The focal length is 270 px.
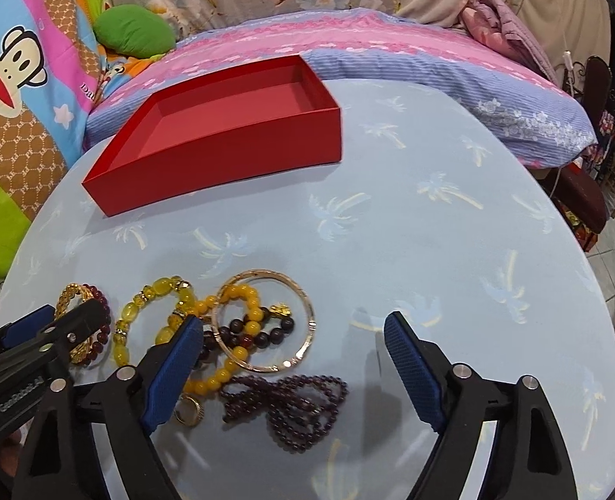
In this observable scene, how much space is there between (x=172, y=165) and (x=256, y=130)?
0.254ft

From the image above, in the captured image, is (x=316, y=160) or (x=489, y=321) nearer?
(x=489, y=321)

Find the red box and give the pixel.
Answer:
(224, 148)

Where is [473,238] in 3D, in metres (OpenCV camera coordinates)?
(0.116, -0.008, 0.161)

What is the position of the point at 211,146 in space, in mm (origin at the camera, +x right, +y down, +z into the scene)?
(-74, -80, 187)

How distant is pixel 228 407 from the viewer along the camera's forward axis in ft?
0.367

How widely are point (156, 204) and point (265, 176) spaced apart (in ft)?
0.342

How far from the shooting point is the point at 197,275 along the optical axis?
16.5 cm

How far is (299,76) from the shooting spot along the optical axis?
1.148 ft

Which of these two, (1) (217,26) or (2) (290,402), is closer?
(2) (290,402)

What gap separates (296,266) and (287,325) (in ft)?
0.131

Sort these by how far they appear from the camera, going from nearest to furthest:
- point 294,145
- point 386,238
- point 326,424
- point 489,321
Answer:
point 326,424
point 489,321
point 386,238
point 294,145

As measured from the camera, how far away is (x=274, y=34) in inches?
22.70

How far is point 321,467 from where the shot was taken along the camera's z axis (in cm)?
9.5

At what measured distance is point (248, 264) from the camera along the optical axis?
0.167 m

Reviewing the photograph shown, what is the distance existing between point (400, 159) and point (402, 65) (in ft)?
0.951

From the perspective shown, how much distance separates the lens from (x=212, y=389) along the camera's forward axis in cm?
11.6

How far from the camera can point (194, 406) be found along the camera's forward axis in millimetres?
115

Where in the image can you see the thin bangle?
[265,323]
